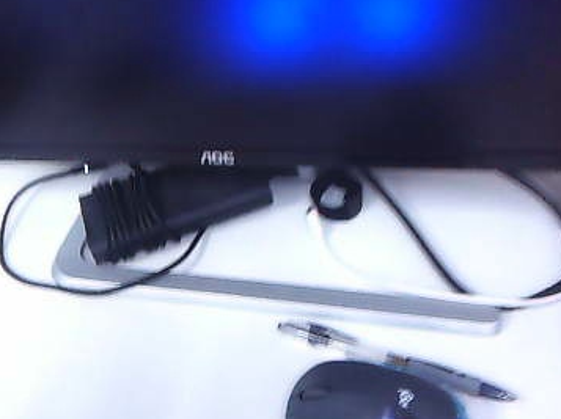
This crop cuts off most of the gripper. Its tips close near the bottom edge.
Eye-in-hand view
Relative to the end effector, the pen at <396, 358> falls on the right.
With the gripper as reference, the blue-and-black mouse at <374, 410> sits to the right.
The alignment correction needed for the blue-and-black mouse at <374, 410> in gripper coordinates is 0.109 metres right and 0.239 metres down.
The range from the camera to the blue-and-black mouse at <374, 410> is 0.378 metres.
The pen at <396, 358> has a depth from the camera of 0.429 metres.
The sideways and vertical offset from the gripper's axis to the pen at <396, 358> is 0.135 metres right and 0.256 metres down.
